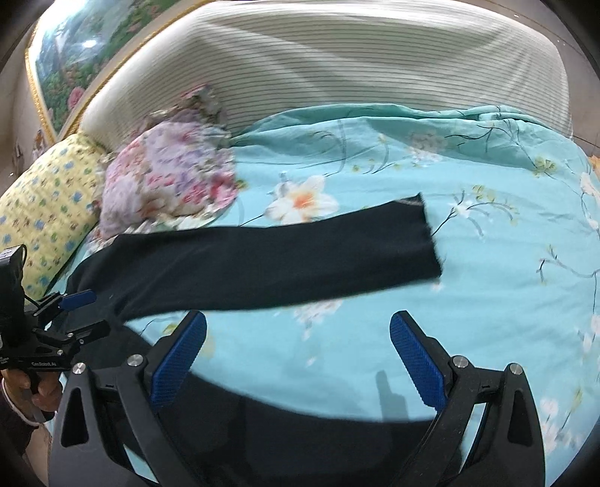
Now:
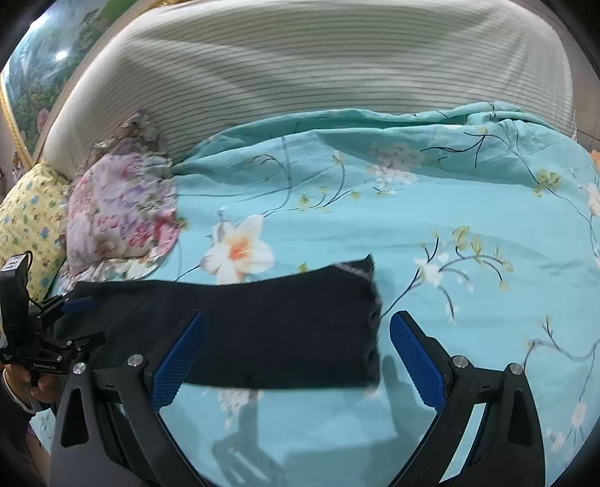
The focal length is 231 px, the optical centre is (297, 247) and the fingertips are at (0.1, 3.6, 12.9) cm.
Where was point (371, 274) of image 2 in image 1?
[423, 203]
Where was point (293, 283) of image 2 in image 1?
[359, 215]
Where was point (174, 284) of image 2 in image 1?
[239, 229]
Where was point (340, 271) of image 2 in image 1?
[399, 204]
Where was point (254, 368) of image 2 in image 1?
[326, 284]
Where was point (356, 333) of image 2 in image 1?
[419, 239]
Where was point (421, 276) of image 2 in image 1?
[455, 211]
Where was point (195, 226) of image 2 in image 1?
[255, 187]
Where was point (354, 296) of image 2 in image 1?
[413, 217]
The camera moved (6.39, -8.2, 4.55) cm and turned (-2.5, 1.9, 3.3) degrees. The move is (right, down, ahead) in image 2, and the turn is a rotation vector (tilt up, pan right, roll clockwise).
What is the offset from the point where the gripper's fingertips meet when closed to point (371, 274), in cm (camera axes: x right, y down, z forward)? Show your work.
Match in image 1: (423, 203)
Lens distortion: too large to triangulate
Estimated depth ≈ 16.6 cm
Right of the camera ≈ 5.5 cm
Down from the camera ≈ 2.0 cm
Offset = (right, down, depth) - fingertips = (5.5, 2.0, 16.6) - (0.1, 3.6, 12.9) = (5.4, -1.6, 3.7) cm
Between the fingers? no
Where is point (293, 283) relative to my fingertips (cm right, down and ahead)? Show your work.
Match in image 1: (359, 215)
Lens distortion: small
With the camera's turn undone = (359, 215) rotated by (2.5, -1.9, -3.3) degrees = (349, 202)
Parallax in y = 202 - 283 = -81 px
Pixels from centre = 202 - 247 = -45 px
Depth = (focal length * move down - pixels from centre * move ahead) / parallax = (231 * (-8.2) - (-45) * 4.55) / (-81) = (-1894.2 - (-204.75)) / (-81) = -1689.45 / (-81) = 20.9 cm
Right of the camera = (x - centre x) * depth / focal length = (293 - 297) * 20.9 / 231 = -0.4 cm
Down from the camera = (y - centre y) * depth / focal length = (283 - 247) * 20.9 / 231 = 3.3 cm
Offset = (right, down, depth) - fingertips = (-0.4, 3.3, 20.9) - (0.1, 3.6, 12.9) = (-0.5, -0.3, 8.0) cm
Between the fingers? no
